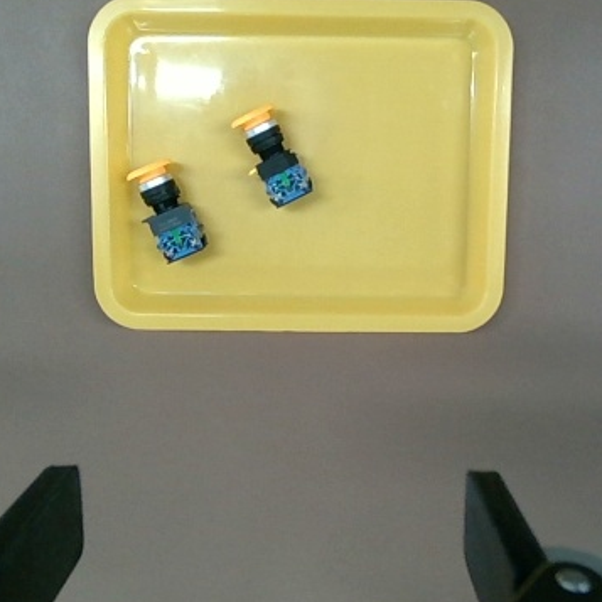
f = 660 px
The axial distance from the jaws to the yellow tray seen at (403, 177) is 39.5 cm.
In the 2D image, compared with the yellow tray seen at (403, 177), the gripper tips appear lower.
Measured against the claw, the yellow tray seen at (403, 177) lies right.
